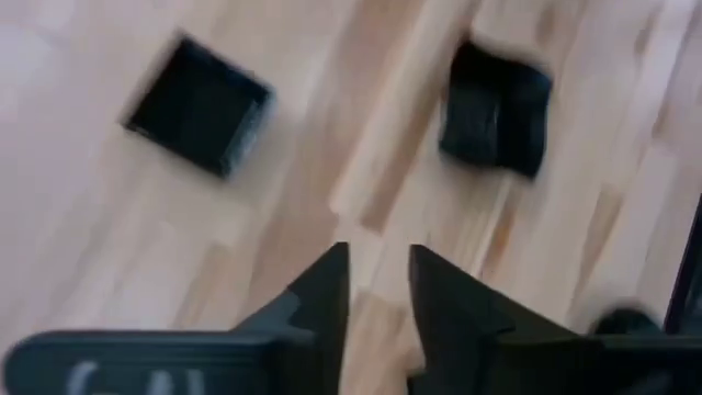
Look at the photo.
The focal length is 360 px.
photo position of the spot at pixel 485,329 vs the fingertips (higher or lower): lower
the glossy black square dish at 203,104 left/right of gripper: left
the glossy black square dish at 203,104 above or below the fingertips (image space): above
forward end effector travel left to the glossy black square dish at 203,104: 11 cm
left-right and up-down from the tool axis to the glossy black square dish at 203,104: left by 10 cm, then up by 4 cm
